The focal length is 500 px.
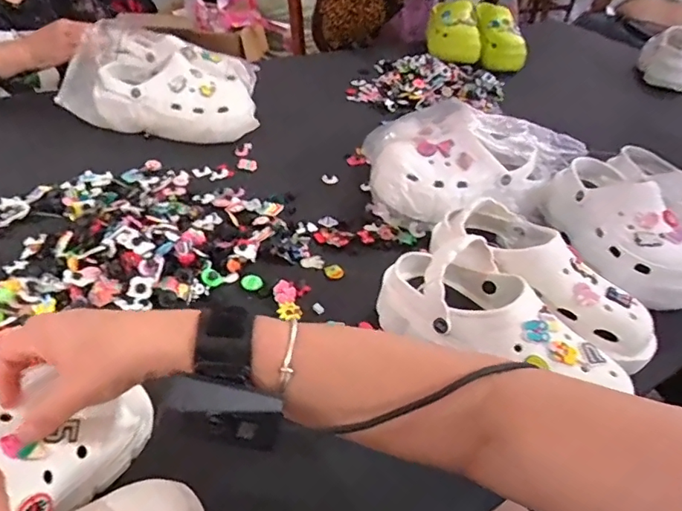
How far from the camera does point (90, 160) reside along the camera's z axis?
809mm

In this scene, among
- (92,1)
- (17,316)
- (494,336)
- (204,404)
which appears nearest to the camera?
(204,404)

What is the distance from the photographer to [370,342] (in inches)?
13.09

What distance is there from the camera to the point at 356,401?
315mm

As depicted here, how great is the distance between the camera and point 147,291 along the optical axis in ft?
1.874

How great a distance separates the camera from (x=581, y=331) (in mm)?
532

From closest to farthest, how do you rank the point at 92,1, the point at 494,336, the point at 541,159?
the point at 494,336 < the point at 541,159 < the point at 92,1

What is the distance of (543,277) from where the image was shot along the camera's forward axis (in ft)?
1.779

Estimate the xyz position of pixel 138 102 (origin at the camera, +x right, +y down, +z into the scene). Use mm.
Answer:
(-319, -242, 794)

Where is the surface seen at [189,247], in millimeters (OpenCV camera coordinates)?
(-185, -9, 615)

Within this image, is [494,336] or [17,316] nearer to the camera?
[494,336]

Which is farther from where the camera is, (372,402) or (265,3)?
(265,3)

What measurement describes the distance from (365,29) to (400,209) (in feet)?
2.596

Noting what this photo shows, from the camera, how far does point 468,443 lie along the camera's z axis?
12.54 inches

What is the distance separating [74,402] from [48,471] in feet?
0.200

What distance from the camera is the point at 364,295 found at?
1.985ft

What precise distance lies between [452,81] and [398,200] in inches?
20.14

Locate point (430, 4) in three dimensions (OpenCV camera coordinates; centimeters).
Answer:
(24.4, -68.5, 137.6)

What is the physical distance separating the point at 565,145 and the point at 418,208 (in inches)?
10.97

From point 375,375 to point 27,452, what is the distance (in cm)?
24.1

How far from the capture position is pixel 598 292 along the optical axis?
1.762 ft

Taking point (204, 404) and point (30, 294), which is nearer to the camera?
point (204, 404)

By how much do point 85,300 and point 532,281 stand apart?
0.485 meters
